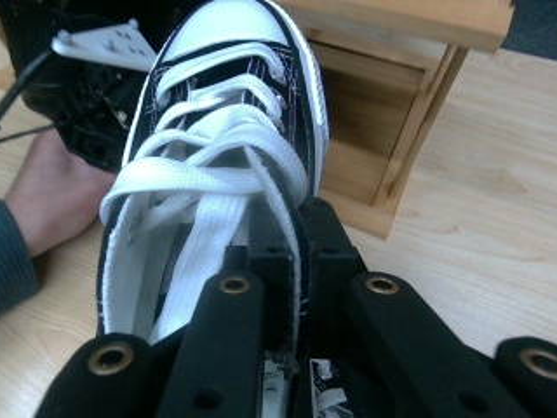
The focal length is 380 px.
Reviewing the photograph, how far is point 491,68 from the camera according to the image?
0.424 m

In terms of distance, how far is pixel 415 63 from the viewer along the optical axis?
414mm

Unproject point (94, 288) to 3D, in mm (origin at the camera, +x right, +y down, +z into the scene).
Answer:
(-150, 65, 296)

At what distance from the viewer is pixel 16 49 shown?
0.320m

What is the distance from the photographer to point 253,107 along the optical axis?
4.94 inches

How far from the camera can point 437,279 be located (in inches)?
11.87

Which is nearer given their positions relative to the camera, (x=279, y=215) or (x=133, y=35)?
(x=279, y=215)

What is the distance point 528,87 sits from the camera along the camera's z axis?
1.342ft

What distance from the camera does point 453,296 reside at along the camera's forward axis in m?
0.295

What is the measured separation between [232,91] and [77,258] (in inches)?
9.75

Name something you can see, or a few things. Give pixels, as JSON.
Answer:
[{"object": "sneaker", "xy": [228, 105]}]

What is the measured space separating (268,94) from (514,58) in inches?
16.43

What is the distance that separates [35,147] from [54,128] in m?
0.020

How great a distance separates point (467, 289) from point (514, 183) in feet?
0.381

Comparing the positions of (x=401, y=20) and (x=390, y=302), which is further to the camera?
(x=401, y=20)

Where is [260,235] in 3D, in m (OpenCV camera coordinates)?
(-0.005, 0.006, 0.091)

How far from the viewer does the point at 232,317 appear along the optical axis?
0.213ft

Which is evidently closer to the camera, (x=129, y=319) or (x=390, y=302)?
(x=390, y=302)
